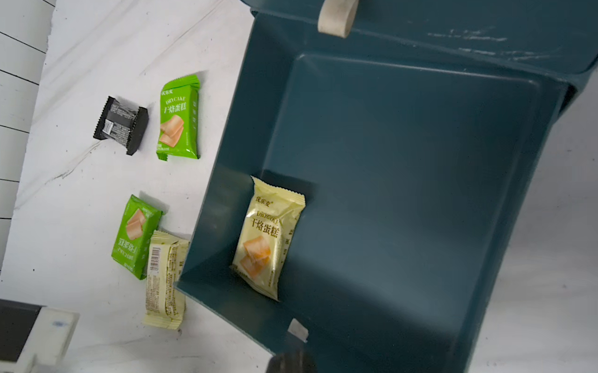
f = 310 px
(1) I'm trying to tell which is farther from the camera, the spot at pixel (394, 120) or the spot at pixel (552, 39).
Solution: the spot at pixel (394, 120)
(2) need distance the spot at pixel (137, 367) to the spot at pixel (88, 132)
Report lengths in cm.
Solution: about 29.5 cm
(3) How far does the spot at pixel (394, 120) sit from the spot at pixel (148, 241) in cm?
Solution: about 27.3 cm
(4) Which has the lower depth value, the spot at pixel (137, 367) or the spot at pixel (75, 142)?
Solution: the spot at pixel (137, 367)
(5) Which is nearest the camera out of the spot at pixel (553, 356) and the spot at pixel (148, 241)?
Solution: the spot at pixel (553, 356)
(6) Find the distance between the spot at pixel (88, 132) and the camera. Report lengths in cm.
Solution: about 42.9 cm
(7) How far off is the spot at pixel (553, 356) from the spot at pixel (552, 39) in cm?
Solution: about 16.0 cm
